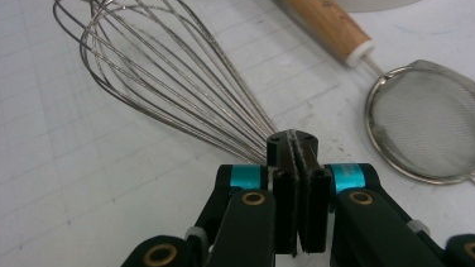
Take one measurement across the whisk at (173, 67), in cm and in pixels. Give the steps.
Physical size ≈ 7.2 cm
Endpoints: (127, 103), (213, 37)
Size in the image = √((213 − 127)² + (103 − 37)²) = 108 px
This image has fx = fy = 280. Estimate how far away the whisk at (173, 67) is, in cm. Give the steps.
Distance from the camera = focal length × physical size ÷ size in the image = 280 × 7.2 ÷ 108 = 18.7 cm
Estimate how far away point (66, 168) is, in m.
0.152
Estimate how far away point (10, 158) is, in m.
0.156
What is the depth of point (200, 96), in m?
0.168
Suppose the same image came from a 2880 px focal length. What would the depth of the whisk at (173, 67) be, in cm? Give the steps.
Distance from the camera = focal length × physical size ÷ size in the image = 2880 × 7.2 ÷ 108 = 192.0 cm
